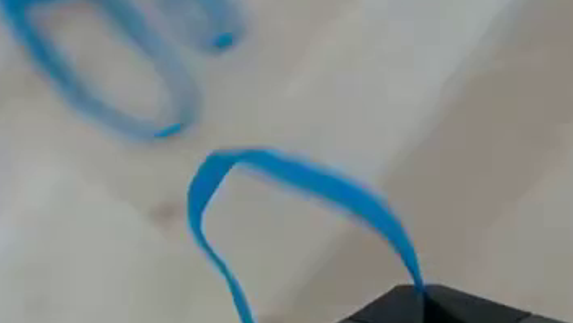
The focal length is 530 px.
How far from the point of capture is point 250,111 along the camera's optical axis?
186 mm

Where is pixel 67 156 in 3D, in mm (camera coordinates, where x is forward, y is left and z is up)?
(183, 70, 1)

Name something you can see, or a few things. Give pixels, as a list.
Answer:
- blue rubber band [297,184]

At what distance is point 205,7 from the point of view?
186 millimetres

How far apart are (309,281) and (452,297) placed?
0.340ft

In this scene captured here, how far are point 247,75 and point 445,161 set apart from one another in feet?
0.252

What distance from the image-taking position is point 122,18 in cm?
18.5

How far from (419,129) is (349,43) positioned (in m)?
0.039

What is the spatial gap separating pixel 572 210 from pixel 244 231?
0.126 m

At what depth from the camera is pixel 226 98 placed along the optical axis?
18.6 centimetres

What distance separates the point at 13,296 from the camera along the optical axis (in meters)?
0.182

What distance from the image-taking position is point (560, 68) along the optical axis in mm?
192

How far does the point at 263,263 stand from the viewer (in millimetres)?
185

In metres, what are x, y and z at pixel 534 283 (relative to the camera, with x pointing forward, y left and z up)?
(0.190, -0.096, -0.047)

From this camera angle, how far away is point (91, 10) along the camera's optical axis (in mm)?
185
